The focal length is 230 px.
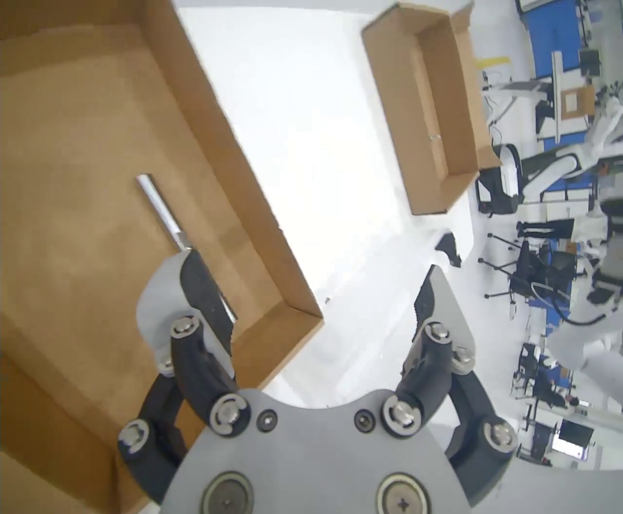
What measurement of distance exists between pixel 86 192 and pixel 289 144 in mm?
217

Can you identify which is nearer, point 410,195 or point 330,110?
point 330,110

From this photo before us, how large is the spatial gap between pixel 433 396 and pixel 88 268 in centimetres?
24.3

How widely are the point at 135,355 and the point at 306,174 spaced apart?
0.28m

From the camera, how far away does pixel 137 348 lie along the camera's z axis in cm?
20.6

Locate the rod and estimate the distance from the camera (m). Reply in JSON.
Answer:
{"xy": [160, 209], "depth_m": 0.206}

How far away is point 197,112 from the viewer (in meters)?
0.21

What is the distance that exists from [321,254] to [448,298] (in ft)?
0.80

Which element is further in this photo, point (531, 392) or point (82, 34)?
point (531, 392)

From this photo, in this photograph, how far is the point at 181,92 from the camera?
0.20m

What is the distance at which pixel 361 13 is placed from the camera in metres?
0.38

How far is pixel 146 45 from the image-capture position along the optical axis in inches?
7.47

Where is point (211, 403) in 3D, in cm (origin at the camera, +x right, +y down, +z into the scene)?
(-2.6, 4.2, 6.5)

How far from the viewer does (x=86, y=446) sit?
16.0 centimetres

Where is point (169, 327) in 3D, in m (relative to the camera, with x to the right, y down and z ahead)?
(-0.051, 0.028, 0.087)

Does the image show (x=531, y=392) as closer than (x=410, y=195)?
No

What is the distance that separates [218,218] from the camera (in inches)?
9.62

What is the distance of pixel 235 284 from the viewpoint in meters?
0.26
